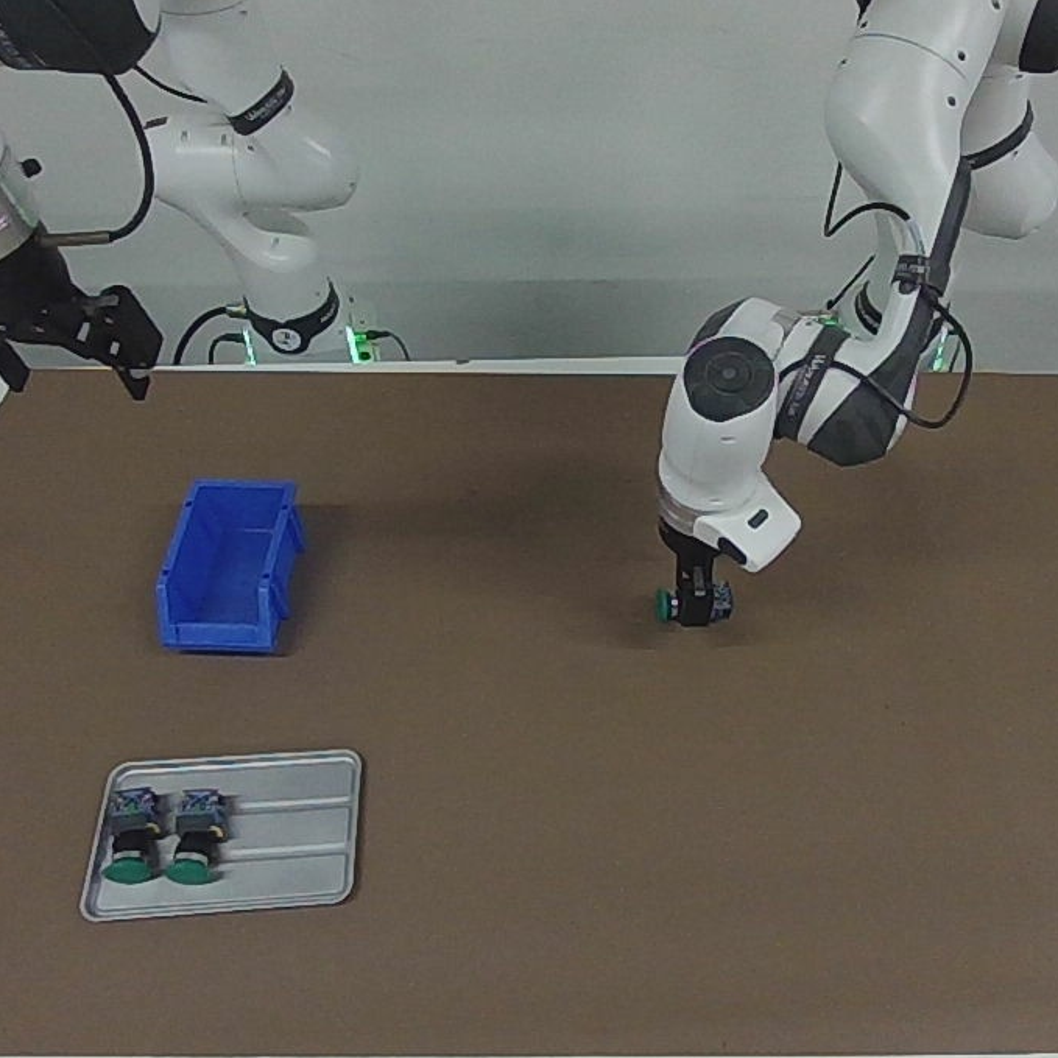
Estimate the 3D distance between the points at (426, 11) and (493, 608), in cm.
100.2
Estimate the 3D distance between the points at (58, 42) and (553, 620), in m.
0.661
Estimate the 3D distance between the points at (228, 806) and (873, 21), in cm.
87.0
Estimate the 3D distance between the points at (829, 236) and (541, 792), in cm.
134.0
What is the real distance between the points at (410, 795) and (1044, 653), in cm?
66.8
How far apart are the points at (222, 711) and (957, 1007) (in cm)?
72.9
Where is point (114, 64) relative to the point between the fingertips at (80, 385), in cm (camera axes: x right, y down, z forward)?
11.8, -14.9, -18.3
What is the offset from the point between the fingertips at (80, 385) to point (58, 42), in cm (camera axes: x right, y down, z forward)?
10.1, -14.7, -21.0
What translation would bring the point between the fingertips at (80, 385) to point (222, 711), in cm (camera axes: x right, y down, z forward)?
1.9, 28.4, 22.9
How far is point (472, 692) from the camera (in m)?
0.975
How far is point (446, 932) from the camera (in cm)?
83.9
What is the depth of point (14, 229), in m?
0.563
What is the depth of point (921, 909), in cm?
85.7
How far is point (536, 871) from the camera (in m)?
0.870
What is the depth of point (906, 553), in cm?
108.1
